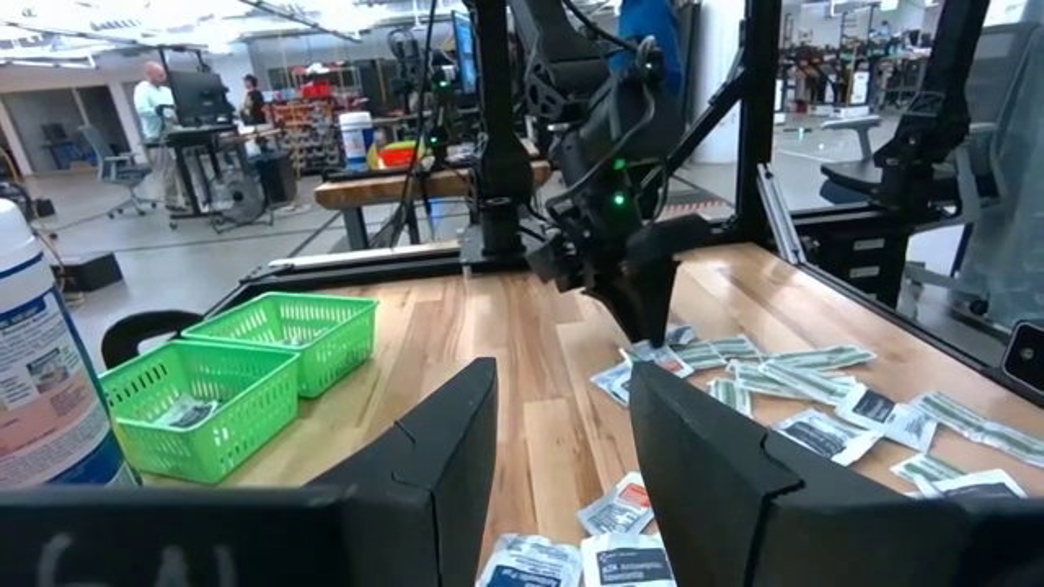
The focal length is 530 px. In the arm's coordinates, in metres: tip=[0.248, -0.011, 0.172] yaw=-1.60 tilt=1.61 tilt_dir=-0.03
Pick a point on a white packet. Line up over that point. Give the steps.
White packet: pixel (530, 561)
Going straight down, the gripper lands: below the image
Error right in the image ≈ -0.026 m
Error up in the image ≈ 0.135 m
Image right, in the arm's axes = (cos(yaw), sin(yaw)) = (cos(-1.60), sin(-1.60)) = (-0.029, -1.000)
Image up, in the arm's axes = (-sin(yaw), cos(yaw)) = (1.000, -0.029)
Move = error right × image right + error up × image up = -0.026 × (-0.029, -1.000) + 0.135 × (1.000, -0.029) = (0.136, 0.022) m
New position = tip + move = (0.248, -0.011) + (0.136, 0.022) = (0.384, 0.011) m
Distance to move = √(0.136² + 0.022²) = 0.138 m
Lined up already (within 0.02 m)? 0.138 ≥ 0.02, so no
